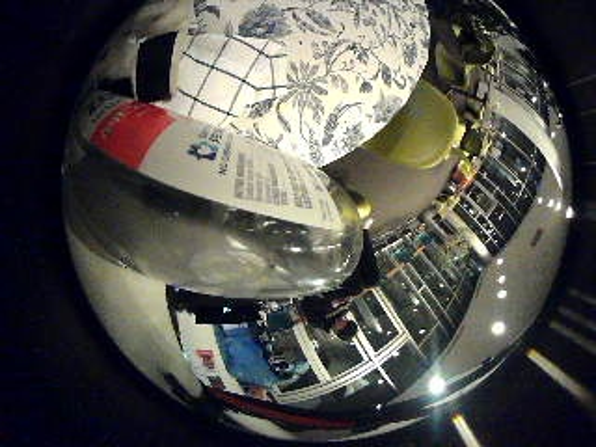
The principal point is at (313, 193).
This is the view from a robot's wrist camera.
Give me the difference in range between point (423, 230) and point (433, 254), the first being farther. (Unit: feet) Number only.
3.0
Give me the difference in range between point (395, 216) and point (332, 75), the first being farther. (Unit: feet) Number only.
10.6
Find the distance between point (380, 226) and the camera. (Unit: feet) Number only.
10.9
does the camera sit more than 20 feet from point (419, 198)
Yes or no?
no
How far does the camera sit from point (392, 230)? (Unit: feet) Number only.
11.3
